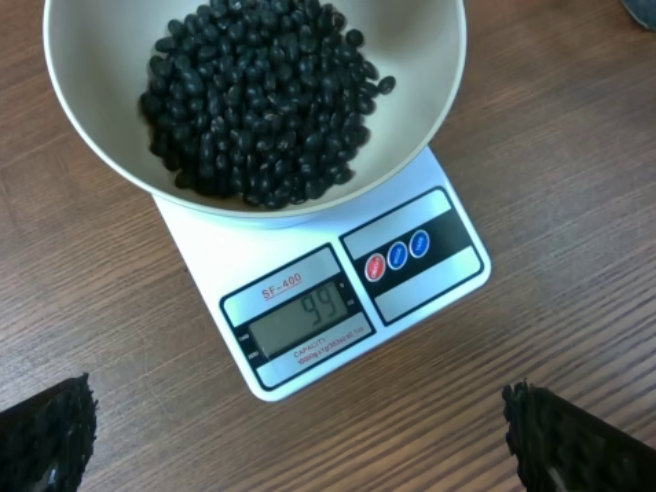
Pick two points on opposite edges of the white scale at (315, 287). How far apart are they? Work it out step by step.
Physical span ≈ 15.2 cm
Opposite edges: (208, 305), (449, 181)
Span in the image = sqrt((449 - 208)^2 + (305 - 181)^2) = 271 px
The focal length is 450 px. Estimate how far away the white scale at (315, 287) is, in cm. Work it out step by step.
Depth = focal length * physical span / span in the image = 450 * 15.2 / 271 = 25.2 cm
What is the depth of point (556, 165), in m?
0.29
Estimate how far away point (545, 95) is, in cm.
29.6
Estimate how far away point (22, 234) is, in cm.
25.7
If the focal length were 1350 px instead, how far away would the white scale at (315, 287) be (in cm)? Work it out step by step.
Depth = focal length * physical span / span in the image = 1350 * 15.2 / 271 = 75.7 cm
